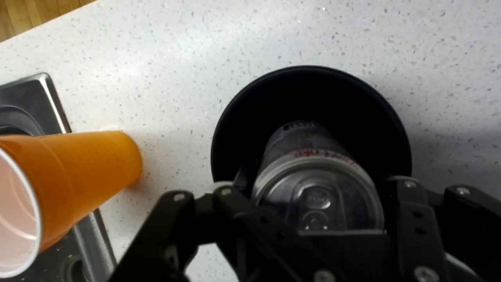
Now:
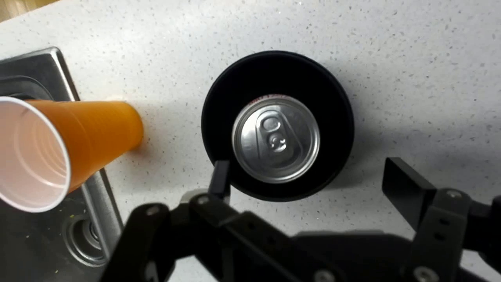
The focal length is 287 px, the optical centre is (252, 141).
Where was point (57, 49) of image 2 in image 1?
[46, 75]
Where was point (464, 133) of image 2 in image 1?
out of view
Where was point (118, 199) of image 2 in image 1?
[114, 243]
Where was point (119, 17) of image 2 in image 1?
[114, 36]
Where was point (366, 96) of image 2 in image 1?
[410, 115]
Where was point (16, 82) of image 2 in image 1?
[3, 113]
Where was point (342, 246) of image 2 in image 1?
on the gripper
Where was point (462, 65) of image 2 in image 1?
out of view
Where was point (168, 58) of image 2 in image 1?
[169, 80]
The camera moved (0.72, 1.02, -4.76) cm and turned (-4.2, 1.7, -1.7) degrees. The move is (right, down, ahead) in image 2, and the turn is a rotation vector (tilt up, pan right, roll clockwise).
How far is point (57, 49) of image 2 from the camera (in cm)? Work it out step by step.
Same point in image 1: (46, 75)
Lens distortion: small
Corrected for the turn = (46, 75) rotated by (4.2, -1.7, 1.7) degrees = (31, 44)
Shift in x = 31 - 57 = -26 px
Pixels from centre = 31 - 252 = -221 px
Depth = (focal length × move right - pixels from centre × move ahead) / shift = (287 × 0.72 - (-221) × (-4.76)) / (-26) = (206.64 - 1051.96) / (-26) = -845.32 / (-26) = 32.5 cm
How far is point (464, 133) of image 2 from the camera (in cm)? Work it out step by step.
Same point in image 1: out of view, so can't triangulate
Depth by eye ≈ 25.1 cm
